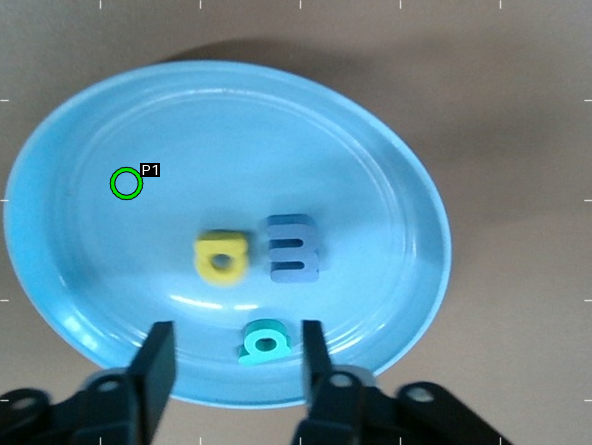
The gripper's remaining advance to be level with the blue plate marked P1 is 4.1 cm.
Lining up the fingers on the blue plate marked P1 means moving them 5.3 cm to the left and 5.6 cm up.
